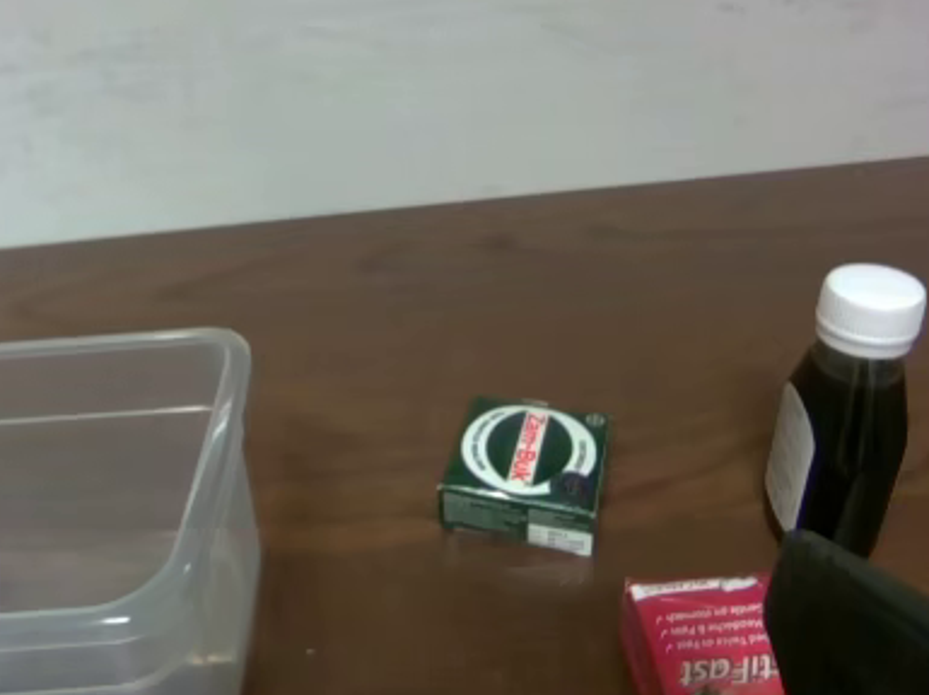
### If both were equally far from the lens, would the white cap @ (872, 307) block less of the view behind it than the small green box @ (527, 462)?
yes

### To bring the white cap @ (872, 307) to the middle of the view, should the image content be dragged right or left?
left

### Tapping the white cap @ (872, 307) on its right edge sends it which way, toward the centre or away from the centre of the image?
toward the centre

